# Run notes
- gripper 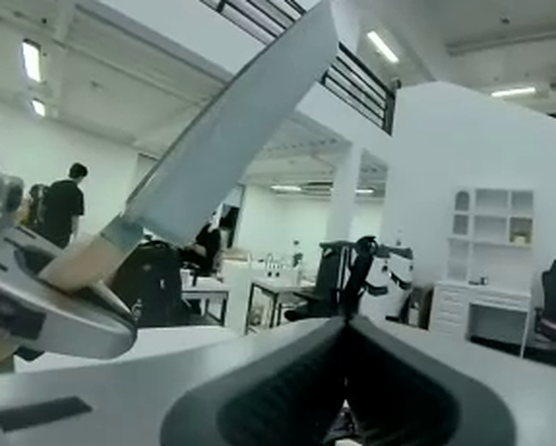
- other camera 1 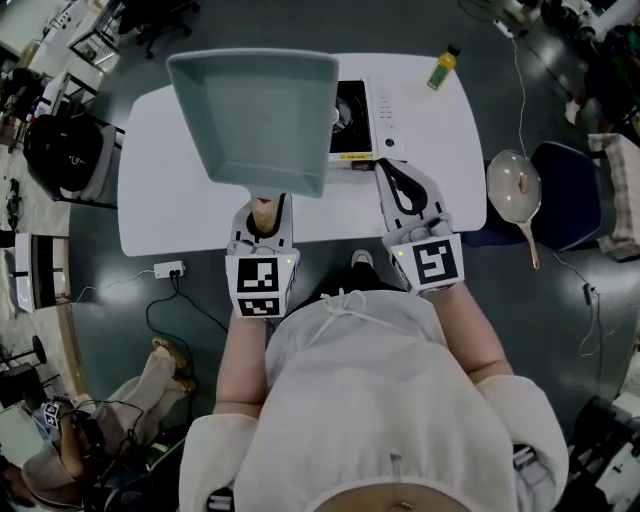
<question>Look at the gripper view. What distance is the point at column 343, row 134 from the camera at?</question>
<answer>About 361 cm</answer>
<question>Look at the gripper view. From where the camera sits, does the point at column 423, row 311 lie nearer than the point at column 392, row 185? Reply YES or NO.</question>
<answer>YES</answer>
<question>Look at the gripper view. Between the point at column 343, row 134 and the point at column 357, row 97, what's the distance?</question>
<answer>About 85 cm</answer>
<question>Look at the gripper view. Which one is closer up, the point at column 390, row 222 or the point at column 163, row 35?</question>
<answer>The point at column 163, row 35</answer>
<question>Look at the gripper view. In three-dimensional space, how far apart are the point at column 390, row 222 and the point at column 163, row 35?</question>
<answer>About 348 cm</answer>
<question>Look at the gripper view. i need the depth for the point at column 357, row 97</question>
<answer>About 396 cm</answer>
